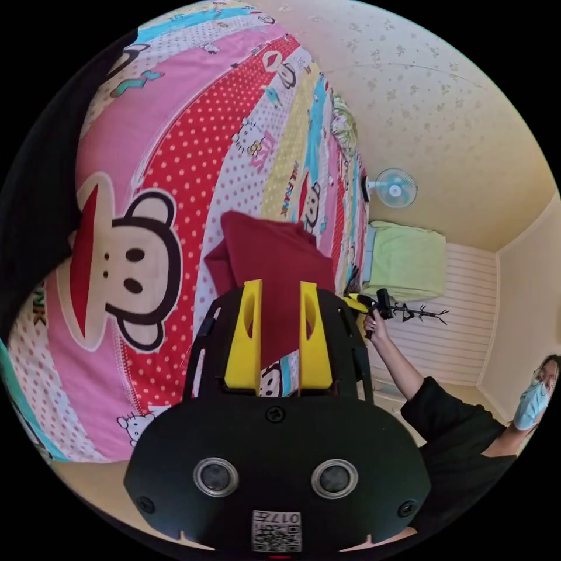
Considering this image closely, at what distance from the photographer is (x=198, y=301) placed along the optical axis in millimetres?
221

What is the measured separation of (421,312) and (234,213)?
2.577 metres

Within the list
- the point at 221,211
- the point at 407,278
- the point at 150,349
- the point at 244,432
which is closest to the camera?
the point at 244,432

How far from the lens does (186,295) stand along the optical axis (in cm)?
20.5

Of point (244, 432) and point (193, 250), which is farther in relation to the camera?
point (193, 250)

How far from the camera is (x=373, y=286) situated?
2.057 meters

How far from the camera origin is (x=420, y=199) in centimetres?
124.9

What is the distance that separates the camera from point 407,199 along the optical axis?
0.990m

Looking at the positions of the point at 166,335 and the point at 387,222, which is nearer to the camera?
the point at 166,335

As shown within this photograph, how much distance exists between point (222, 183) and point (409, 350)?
2833mm

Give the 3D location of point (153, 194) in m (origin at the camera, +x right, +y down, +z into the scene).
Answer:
(-0.158, -0.112, 0.143)

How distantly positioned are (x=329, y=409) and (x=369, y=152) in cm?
163.1

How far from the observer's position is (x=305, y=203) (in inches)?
17.35

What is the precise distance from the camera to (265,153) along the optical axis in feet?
0.888

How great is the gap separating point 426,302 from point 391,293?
1.981 ft

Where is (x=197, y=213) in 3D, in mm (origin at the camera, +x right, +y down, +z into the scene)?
(-119, -102, 196)

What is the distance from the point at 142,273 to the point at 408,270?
245.7cm

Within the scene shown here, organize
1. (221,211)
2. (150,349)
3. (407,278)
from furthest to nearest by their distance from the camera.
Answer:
(407,278) → (221,211) → (150,349)

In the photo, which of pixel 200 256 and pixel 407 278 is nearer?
pixel 200 256

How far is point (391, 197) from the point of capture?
3.468ft

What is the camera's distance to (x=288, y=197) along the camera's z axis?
0.368 metres

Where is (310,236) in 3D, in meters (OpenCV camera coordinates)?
(0.080, -0.146, 0.465)

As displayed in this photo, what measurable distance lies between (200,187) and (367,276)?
7.286 ft
